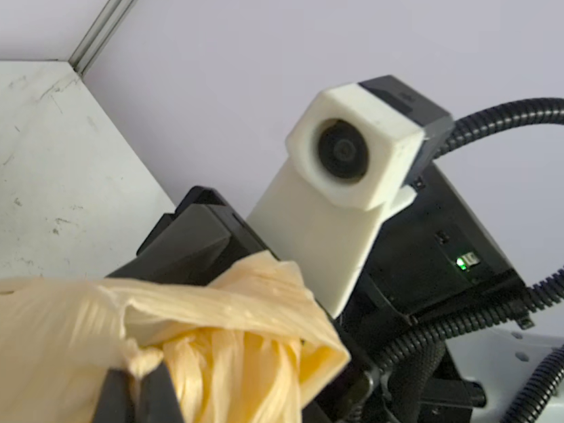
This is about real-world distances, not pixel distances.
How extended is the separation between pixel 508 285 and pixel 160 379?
7.96 inches

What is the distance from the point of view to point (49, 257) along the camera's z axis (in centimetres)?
47.9

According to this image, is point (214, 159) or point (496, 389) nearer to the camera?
point (496, 389)

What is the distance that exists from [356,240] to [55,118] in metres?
0.578

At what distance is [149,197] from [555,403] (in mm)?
537

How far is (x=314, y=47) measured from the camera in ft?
2.299

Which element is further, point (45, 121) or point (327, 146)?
point (45, 121)

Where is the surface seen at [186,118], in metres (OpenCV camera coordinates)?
(-0.164, -0.148, 0.777)

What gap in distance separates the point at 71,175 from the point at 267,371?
546mm

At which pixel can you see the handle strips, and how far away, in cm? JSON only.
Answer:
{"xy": [234, 346], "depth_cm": 11.9}

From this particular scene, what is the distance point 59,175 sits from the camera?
56.2 centimetres

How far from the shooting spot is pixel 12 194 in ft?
1.570

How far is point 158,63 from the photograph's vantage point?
2.502 feet

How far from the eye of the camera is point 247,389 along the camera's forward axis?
11.8 centimetres

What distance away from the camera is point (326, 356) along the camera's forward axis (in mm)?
136

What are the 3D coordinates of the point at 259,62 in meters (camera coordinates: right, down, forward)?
(-0.035, -0.220, 0.723)

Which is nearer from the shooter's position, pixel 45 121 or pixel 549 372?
pixel 549 372

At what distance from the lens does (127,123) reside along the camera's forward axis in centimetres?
80.7
